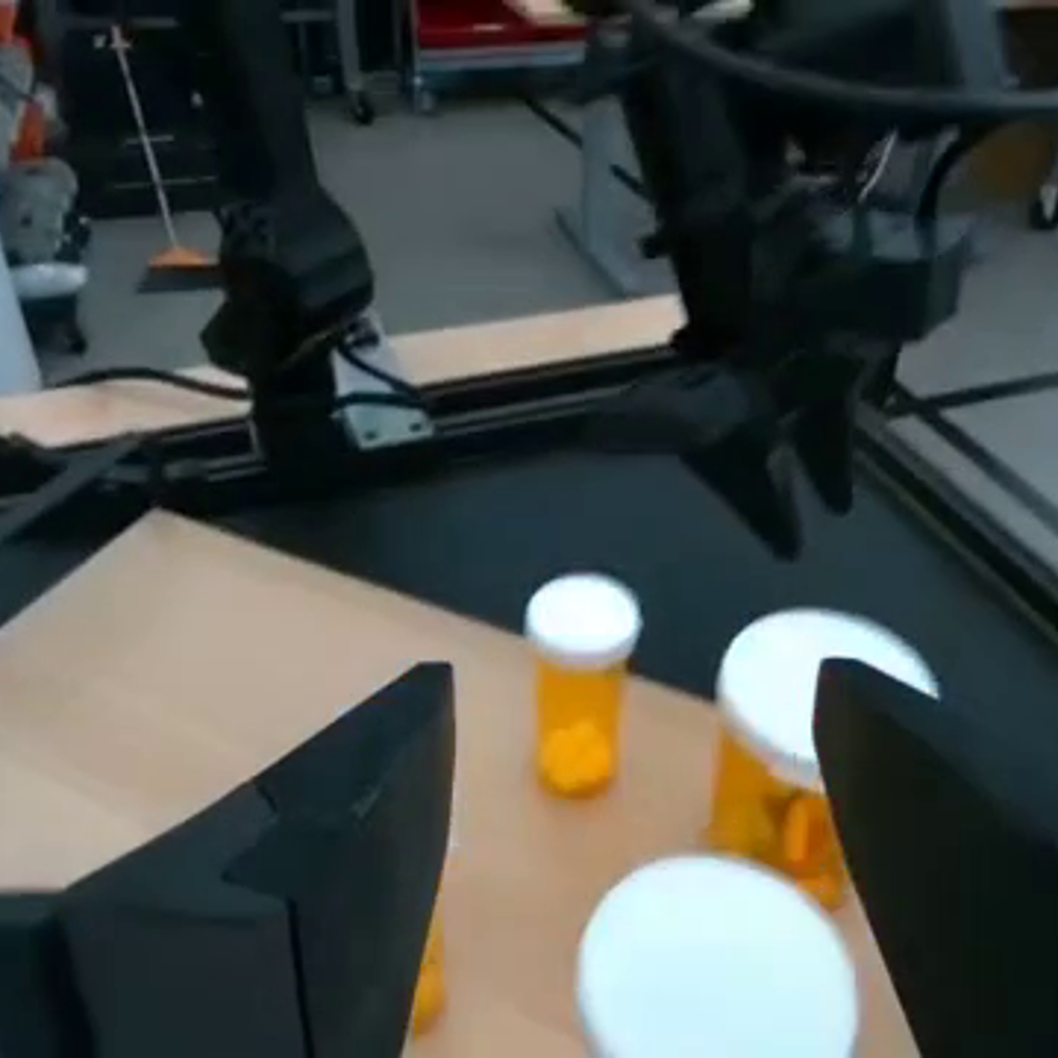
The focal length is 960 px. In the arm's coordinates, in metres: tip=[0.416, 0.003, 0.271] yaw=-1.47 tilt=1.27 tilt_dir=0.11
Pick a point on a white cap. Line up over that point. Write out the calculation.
White cap: at (718, 974)
Where the gripper would land: (616, 996)
Error right in the image ≈ 0.016 m
Error up in the image ≈ 0.003 m
Image right, in the arm's axes = (cos(yaw), sin(yaw)) = (cos(-1.47), sin(-1.47)) = (0.101, -0.995)
Image up, in the arm's axes = (-sin(yaw), cos(yaw)) = (0.995, 0.101)
Move = error right × image right + error up × image up = 0.016 × (0.101, -0.995) + 0.003 × (0.995, 0.101) = (0.005, -0.016) m
Goal = tip + move = (0.416, 0.003) + (0.005, -0.016) = (0.421, -0.013) m
Distance to move = √(0.005² + (-0.016)²) = 0.017 m
Lined up before moving (within 0.02 m)? 0.017 < 0.02, so yes
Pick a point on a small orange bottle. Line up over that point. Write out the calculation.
Small orange bottle: at (580, 612)
Where the gripper would land: (616, 996)
Error right in the image ≈ -0.004 m
Error up in the image ≈ 0.094 m
Image right, in the arm's axes = (cos(yaw), sin(yaw)) = (cos(-1.47), sin(-1.47)) = (0.101, -0.995)
Image up, in the arm's axes = (-sin(yaw), cos(yaw)) = (0.995, 0.101)
Move = error right × image right + error up × image up = -0.004 × (0.101, -0.995) + 0.094 × (0.995, 0.101) = (0.093, 0.013) m
Goal = tip + move = (0.416, 0.003) + (0.093, 0.013) = (0.509, 0.016) m
Distance to move = √(0.093² + 0.013²) = 0.094 m
Lined up before moving (within 0.02 m)? 0.094 ≥ 0.02, so no
